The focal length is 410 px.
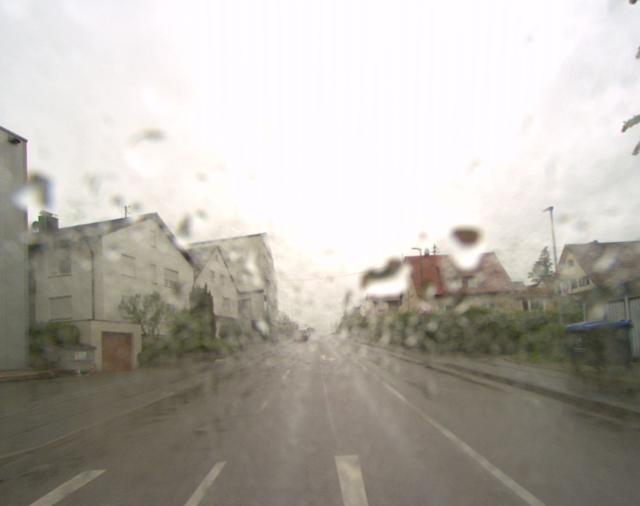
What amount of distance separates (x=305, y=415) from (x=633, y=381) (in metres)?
7.82

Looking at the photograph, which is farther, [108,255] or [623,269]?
[623,269]

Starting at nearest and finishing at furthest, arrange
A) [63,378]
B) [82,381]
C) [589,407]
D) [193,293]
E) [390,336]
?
[589,407]
[82,381]
[63,378]
[193,293]
[390,336]

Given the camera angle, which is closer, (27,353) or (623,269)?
(27,353)

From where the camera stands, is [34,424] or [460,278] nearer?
[34,424]

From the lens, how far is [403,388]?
10.5m

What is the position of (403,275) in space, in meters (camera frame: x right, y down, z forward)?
(10.17, 3.00, 49.64)

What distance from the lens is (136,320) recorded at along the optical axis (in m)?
24.5

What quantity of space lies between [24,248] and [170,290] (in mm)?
13281

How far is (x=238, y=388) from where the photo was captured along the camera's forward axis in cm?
1220

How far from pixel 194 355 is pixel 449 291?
2914 cm

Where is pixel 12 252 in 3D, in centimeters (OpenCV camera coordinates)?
(-1336, 7, 1788)

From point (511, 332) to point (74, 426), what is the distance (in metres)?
20.1

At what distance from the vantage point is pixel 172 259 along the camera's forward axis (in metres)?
32.4

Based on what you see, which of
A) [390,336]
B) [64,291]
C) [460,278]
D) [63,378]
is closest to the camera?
[63,378]

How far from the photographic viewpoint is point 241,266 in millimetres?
60886

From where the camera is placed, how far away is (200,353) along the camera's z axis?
22972 millimetres

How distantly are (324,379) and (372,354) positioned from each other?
35.6 ft

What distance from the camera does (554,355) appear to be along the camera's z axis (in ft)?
47.1

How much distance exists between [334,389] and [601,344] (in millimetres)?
6661

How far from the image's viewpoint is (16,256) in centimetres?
1803

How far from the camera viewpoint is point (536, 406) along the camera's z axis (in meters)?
7.63

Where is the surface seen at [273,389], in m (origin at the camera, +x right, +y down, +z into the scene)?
(-1.38, 4.00, 11.40)
